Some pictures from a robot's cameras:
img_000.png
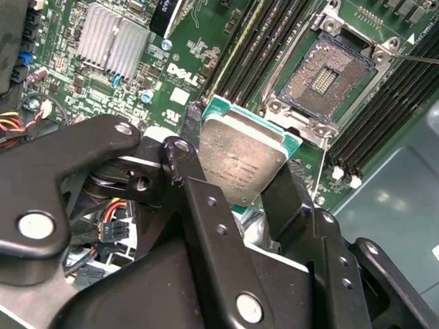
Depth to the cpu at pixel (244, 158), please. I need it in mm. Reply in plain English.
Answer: The range from the camera to the cpu at pixel (244, 158) is 146 mm.
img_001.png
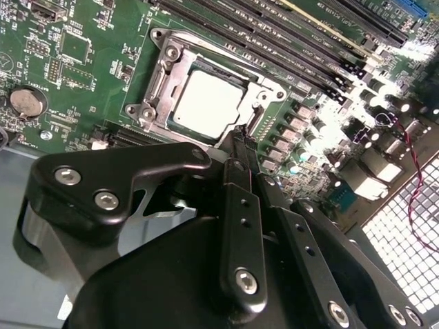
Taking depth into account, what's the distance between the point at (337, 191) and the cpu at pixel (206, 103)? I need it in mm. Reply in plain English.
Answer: Straight-line distance, the point at (337, 191) to the cpu at pixel (206, 103): 153 mm.
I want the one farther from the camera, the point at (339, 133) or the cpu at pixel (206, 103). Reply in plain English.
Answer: Ranking the point at (339, 133) and the cpu at pixel (206, 103) by depth, the farther comes out as the point at (339, 133).
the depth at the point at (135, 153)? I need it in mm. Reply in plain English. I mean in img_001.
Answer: Seen from the camera, the point at (135, 153) lies at a depth of 94 mm.
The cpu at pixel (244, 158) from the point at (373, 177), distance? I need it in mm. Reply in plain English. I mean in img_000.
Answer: A string stretched from the cpu at pixel (244, 158) to the point at (373, 177) would measure 199 mm.
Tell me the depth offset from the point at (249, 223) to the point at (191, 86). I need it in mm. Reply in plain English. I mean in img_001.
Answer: The depth gap between the point at (249, 223) and the farther point at (191, 86) is 100 mm.
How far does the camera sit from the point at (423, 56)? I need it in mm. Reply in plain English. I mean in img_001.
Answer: The distance from the camera to the point at (423, 56) is 194 mm.
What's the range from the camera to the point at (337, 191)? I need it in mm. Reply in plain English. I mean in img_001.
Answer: Relative to the camera, the point at (337, 191) sits at a depth of 258 mm.
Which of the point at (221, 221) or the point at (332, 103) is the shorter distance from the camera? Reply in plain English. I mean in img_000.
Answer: Between the point at (221, 221) and the point at (332, 103), the one more in the foreground is the point at (221, 221).
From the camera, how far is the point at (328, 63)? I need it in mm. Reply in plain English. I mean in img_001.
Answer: In camera coordinates, the point at (328, 63) has a depth of 188 mm.
